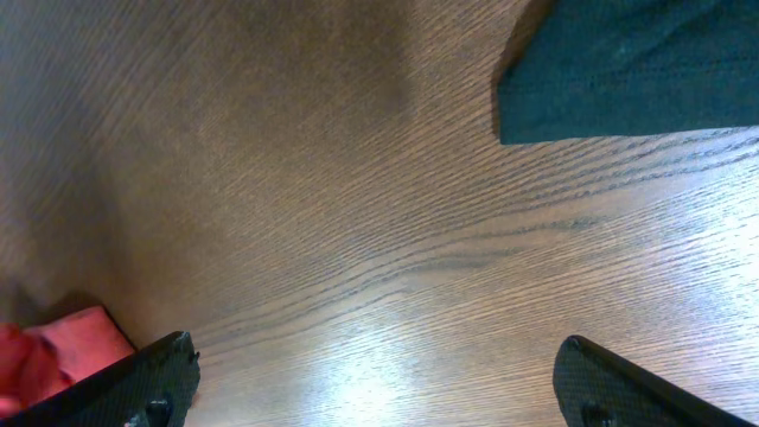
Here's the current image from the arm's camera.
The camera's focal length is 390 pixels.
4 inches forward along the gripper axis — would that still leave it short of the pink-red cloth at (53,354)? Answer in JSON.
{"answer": true}

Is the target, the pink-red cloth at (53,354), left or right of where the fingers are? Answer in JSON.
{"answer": "left"}

